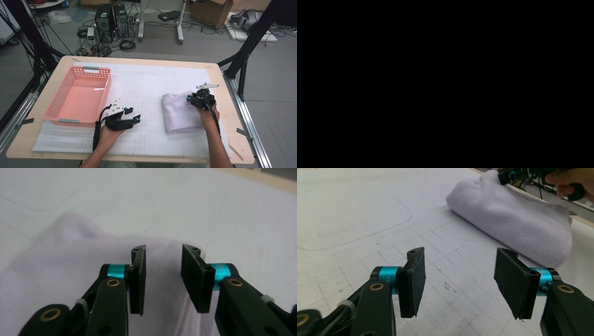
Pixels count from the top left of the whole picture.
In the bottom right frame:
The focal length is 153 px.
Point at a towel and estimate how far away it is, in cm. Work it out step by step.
Pixel: (513, 217)
Edge pixels: (457, 184), (571, 245)
Apparent size = sqrt((571 - 457)^2 + (245 - 184)^2) = 129 px
Actual size: about 18.5 cm
Distance from the camera = focal length * actual size / apparent size = 153 * 18.5 / 129 = 21.9 cm
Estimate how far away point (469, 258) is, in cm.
19.3
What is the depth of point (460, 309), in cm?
14.2
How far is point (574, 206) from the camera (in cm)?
246.0
